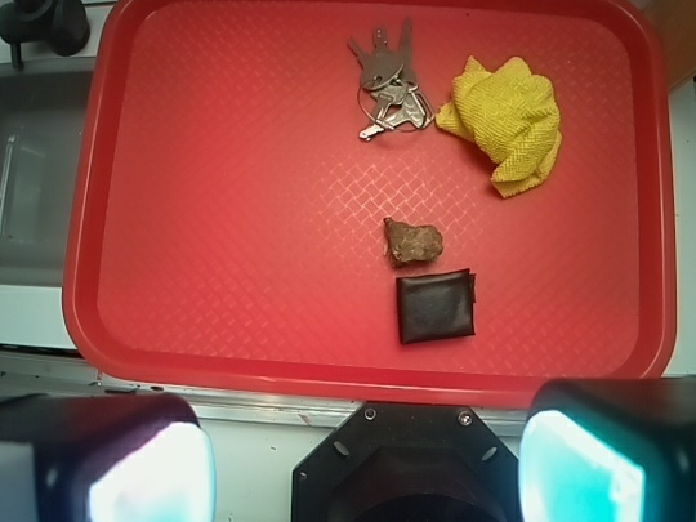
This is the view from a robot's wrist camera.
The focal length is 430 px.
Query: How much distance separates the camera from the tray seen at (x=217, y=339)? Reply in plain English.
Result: About 292 millimeters from the camera.
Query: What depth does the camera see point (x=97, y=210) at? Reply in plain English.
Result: Its depth is about 300 millimeters.
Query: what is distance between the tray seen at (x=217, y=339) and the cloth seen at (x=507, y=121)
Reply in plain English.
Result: Looks like 244 millimeters.
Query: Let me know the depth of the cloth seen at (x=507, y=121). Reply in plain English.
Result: Approximately 277 millimeters.
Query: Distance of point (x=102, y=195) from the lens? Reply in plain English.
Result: Maybe 303 millimeters.
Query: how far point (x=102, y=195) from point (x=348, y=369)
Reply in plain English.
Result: I get 216 millimeters.
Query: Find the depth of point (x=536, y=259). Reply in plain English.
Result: I'd say 290 millimeters.
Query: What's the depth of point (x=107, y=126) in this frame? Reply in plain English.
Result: About 307 millimeters from the camera.
